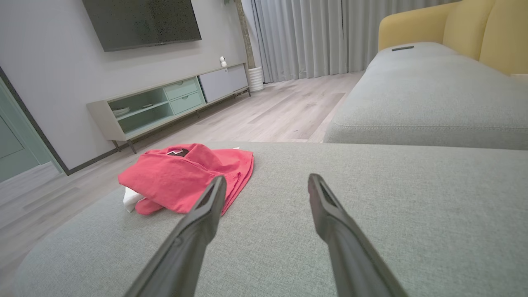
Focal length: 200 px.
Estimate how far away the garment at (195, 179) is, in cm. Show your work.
Actual size ≈ 19.9 cm
Edges: (118, 179), (248, 179)
Size in pixels = 248 - 118 = 130 px
Distance from the camera = focal length · actual size / size in pixels = 200 · 19.9 / 130 = 30.6 cm
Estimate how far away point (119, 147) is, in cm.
197.9
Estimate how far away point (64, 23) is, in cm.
150.3
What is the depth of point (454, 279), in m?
0.148
